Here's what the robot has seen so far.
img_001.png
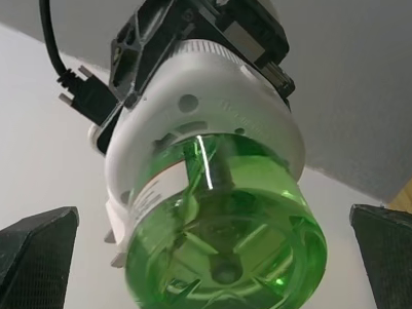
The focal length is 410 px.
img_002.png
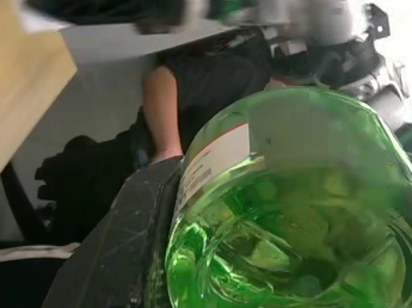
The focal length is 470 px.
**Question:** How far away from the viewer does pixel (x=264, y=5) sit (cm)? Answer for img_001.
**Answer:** 17.8 centimetres.

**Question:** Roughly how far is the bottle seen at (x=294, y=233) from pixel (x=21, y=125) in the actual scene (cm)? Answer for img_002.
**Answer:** 38.9 centimetres.

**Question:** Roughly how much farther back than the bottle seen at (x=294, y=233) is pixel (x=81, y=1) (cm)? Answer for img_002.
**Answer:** 22.4 centimetres.

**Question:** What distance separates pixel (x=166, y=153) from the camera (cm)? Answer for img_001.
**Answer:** 11.4 centimetres.

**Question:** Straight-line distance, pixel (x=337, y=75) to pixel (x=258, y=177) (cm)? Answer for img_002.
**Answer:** 31.2 centimetres.

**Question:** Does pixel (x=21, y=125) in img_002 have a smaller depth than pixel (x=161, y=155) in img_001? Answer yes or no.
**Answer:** No.

